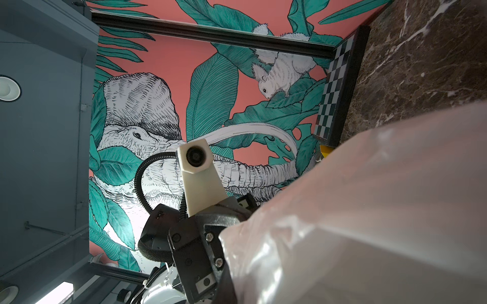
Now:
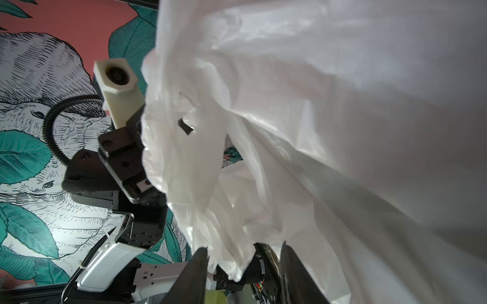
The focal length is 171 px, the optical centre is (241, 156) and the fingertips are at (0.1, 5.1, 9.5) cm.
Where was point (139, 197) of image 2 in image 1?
[195, 300]
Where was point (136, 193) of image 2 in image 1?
[192, 296]
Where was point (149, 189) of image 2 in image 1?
[206, 290]
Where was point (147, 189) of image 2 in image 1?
[204, 290]
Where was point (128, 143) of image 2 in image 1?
[194, 237]
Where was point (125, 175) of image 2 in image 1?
[187, 278]
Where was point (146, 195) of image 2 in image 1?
[203, 296]
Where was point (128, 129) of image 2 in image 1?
[196, 222]
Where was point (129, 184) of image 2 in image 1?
[188, 286]
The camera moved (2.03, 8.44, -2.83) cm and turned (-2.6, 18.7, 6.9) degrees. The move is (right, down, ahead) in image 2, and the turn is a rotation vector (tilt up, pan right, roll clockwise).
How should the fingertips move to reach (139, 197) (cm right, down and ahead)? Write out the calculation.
Same point in image 1: (195, 300)
Lens distortion: small
Corrected for the turn = (195, 300) rotated by (2.6, -18.7, -6.9) degrees = (151, 314)
Shift in y = 314 - 197 = 117 px
Pixels from centre = 314 - 156 = 158 px
Depth = (focal length * move down - pixels from centre * move ahead) / shift = (171 * 8.44 - 158 * (-2.83)) / 117 = (1443.24 - (-447.14)) / 117 = 1890.38 / 117 = 16.2 cm
Right of the camera ~ -9.7 cm
Down from the camera ~ 3.7 cm
Offset = (right, down, depth) - fingertips = (-9.7, 3.7, 16.2) - (0.1, 5.1, 9.5) = (-9.8, -1.4, 6.7) cm
If I closed now, would that point be between the fingertips? no
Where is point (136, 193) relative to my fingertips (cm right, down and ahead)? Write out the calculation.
Same point in image 1: (192, 296)
Lens distortion: small
Corrected for the turn = (192, 296) rotated by (2.6, -18.7, -6.9) degrees = (147, 311)
Shift in y = 311 - 193 = 118 px
Pixels from centre = 311 - 156 = 155 px
Depth = (focal length * move down - pixels from centre * move ahead) / shift = (171 * 8.44 - 155 * (-2.83)) / 118 = (1443.24 - (-438.65)) / 118 = 1881.89 / 118 = 15.9 cm
Right of the camera = (x - centre x) * depth / focal length = (136 - 241) * 15.9 / 171 = -9.8 cm
Down from the camera = (y - centre y) * depth / focal length = (193 - 156) * 15.9 / 171 = 3.4 cm
Offset = (right, down, depth) - fingertips = (-9.8, 3.4, 15.9) - (0.1, 5.1, 9.5) = (-9.9, -1.7, 6.4) cm
If I closed now, would that point be between the fingertips? no
